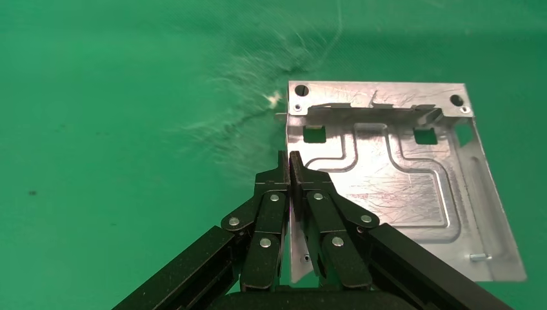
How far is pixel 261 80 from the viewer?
0.207m

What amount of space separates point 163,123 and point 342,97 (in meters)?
0.121

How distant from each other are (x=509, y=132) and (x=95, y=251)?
291 mm

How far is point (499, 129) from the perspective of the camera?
203 millimetres

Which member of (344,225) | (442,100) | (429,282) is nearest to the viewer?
(429,282)

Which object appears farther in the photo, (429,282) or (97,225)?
(97,225)

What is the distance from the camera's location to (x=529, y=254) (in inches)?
7.07

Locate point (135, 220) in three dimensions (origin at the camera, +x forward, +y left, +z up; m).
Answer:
(0.175, 0.088, -0.039)

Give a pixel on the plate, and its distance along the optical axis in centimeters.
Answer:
(400,186), 16.2 centimeters

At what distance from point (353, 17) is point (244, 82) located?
0.343ft

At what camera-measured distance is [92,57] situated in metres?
0.206

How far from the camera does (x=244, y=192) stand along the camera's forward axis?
0.183 metres

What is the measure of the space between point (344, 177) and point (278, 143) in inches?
2.06

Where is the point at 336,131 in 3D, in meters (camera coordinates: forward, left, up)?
(0.175, -0.038, 0.017)

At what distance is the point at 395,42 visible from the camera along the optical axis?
8.68 inches

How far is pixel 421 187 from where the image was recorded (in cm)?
16.2

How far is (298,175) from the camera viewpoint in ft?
0.434

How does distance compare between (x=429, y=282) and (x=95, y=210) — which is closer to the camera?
(x=429, y=282)
